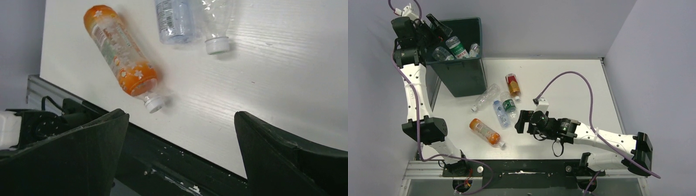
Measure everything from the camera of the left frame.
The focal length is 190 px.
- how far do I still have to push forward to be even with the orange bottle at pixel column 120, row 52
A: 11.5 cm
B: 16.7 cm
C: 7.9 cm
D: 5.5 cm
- B
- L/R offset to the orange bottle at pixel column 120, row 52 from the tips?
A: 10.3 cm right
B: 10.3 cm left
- B
